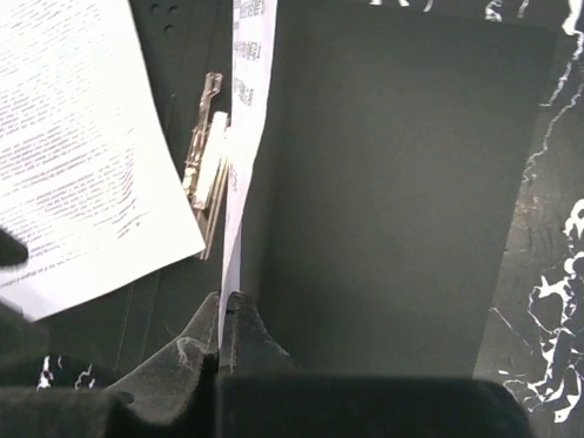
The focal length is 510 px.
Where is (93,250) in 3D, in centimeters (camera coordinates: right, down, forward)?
(-15.7, 2.5, 39.0)

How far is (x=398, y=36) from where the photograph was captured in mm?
366

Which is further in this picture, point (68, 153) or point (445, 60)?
point (68, 153)

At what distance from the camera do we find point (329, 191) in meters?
0.37

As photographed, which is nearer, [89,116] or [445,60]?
[445,60]

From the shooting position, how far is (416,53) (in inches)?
14.32

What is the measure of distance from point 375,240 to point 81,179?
23.2 centimetres

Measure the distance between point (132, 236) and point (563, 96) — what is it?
316 millimetres

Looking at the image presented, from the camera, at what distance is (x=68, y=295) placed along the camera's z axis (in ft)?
1.29

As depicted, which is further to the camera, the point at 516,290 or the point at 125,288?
the point at 125,288

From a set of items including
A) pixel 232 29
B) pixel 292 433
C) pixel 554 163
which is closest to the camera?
pixel 292 433

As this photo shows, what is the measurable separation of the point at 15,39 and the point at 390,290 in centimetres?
35.9

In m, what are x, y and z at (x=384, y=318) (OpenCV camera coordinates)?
(0.064, 0.070, 0.360)

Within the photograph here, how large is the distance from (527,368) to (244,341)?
30.8cm

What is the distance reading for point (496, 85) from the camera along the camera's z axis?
356 millimetres

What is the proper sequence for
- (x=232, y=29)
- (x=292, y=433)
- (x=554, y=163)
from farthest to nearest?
1. (x=232, y=29)
2. (x=554, y=163)
3. (x=292, y=433)

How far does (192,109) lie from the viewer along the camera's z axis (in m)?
0.38

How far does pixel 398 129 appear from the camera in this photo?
1.192 feet

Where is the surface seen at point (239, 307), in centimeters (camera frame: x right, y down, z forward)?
(-1.3, 2.2, 12.4)

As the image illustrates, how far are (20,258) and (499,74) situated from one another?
32.7 cm

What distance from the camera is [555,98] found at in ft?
1.15

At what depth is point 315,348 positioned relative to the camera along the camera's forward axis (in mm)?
366

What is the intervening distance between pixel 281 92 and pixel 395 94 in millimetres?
80
